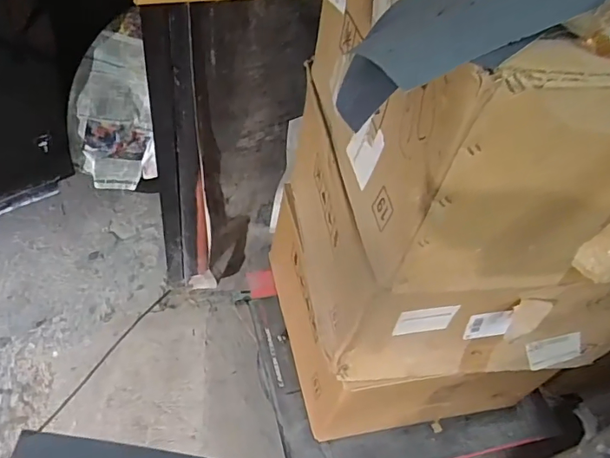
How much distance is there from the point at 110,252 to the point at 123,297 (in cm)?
20.6

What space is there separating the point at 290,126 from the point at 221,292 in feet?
2.177

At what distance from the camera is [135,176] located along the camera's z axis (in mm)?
1700

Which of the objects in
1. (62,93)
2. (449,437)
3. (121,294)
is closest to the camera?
(449,437)

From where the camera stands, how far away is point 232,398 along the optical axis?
1.427 meters

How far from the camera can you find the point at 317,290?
3.535 feet

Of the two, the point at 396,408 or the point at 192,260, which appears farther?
the point at 192,260

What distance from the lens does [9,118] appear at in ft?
4.502

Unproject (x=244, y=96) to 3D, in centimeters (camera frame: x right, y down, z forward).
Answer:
(-13.8, -29.6, 107.1)

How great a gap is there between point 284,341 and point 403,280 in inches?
27.33

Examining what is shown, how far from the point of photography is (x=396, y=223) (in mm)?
643

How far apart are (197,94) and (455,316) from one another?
0.668 metres

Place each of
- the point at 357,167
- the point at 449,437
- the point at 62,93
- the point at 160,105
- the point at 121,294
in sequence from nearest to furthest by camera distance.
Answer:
the point at 357,167 → the point at 160,105 → the point at 449,437 → the point at 62,93 → the point at 121,294

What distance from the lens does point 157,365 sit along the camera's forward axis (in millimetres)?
1510

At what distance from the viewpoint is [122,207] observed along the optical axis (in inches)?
76.40

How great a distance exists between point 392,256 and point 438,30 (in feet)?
0.965

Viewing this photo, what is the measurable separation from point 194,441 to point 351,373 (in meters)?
0.667

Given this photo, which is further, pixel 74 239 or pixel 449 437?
pixel 74 239

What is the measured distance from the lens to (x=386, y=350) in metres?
0.894

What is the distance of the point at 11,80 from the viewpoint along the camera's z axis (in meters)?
1.333

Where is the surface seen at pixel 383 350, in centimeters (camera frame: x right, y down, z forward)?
(14.1, 22.4, 89.6)

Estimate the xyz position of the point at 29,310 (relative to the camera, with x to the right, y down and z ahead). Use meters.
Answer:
(-0.923, 0.272, 1.549)

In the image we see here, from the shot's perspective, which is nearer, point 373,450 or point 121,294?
point 373,450
